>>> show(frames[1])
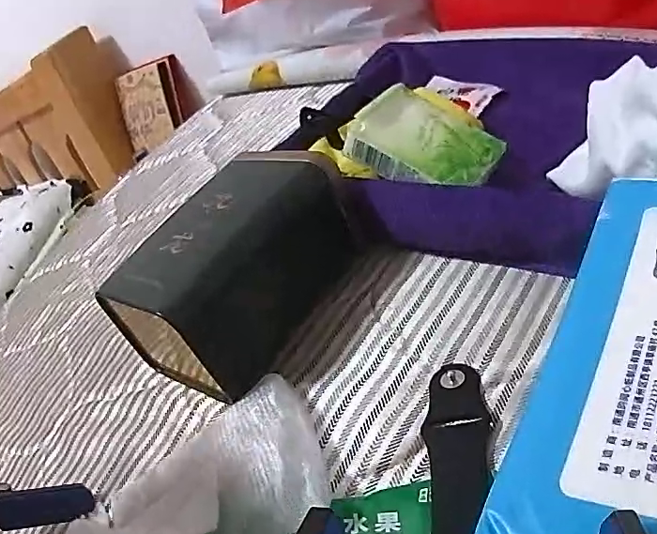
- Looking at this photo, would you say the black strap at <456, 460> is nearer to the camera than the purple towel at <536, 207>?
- yes
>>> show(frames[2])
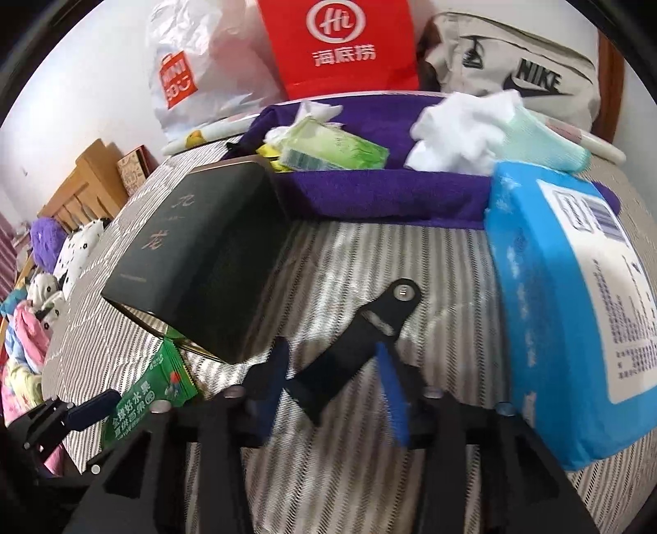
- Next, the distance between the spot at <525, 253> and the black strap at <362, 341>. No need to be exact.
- Just about 9cm.
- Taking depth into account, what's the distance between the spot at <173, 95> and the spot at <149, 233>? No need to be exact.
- I'd say 38cm.
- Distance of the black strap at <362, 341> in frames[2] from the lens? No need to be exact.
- About 13cm.
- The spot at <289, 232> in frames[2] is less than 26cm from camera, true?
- yes
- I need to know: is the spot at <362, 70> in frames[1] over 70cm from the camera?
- no
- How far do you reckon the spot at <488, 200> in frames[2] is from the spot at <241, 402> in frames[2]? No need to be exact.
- Roughly 17cm in a straight line.
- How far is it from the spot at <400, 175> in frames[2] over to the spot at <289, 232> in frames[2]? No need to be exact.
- They're about 9cm apart.
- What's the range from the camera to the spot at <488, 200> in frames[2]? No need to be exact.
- 14cm.
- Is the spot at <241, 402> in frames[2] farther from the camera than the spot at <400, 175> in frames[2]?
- no
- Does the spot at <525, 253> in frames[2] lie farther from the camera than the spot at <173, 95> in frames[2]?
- no
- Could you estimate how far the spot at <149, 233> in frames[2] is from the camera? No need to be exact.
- The spot at <149, 233> in frames[2] sits about 12cm away.
